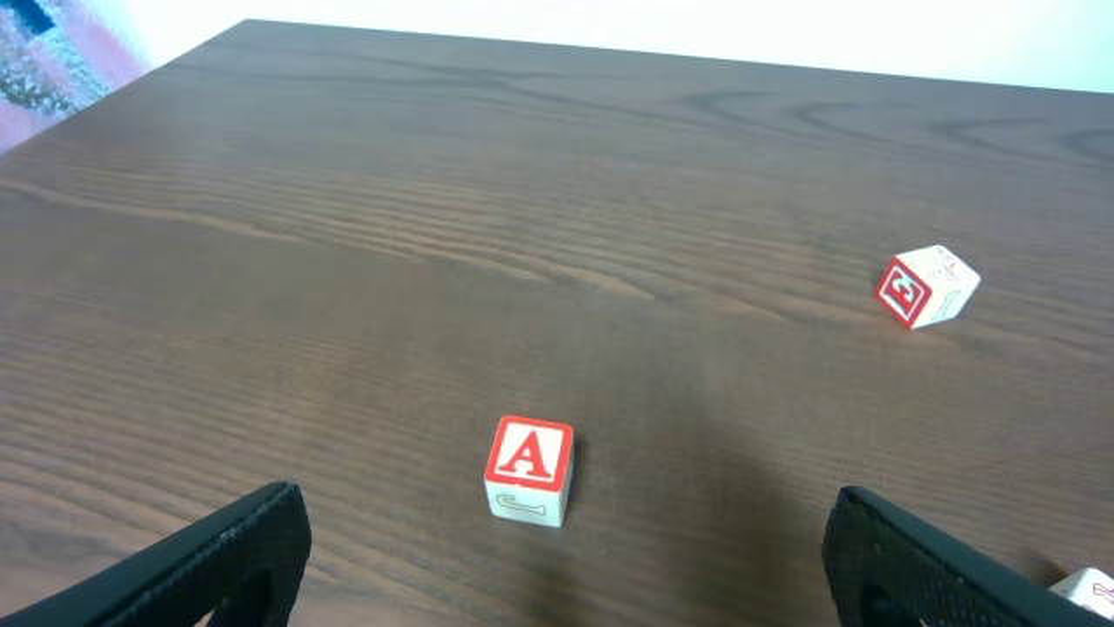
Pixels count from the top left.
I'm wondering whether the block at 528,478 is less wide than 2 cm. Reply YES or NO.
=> NO.
